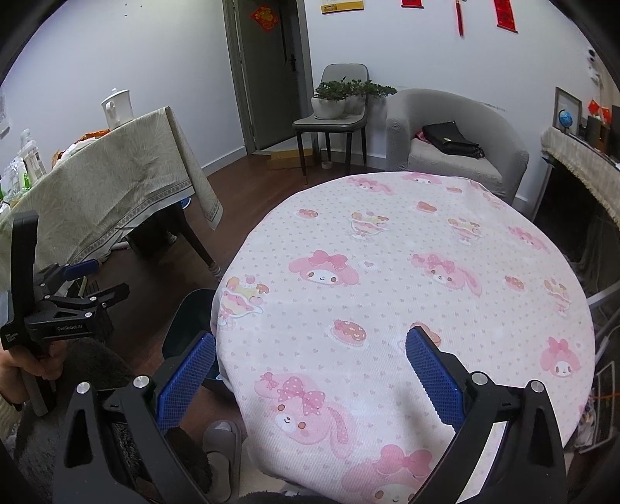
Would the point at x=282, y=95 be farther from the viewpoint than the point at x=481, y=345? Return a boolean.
True

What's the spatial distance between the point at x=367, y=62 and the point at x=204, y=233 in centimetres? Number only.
154.9

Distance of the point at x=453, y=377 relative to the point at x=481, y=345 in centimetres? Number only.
13.3

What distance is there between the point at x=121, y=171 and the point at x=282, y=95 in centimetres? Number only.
245.9

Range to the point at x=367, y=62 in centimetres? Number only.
115.3

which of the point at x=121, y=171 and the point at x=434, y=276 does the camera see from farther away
point at x=121, y=171

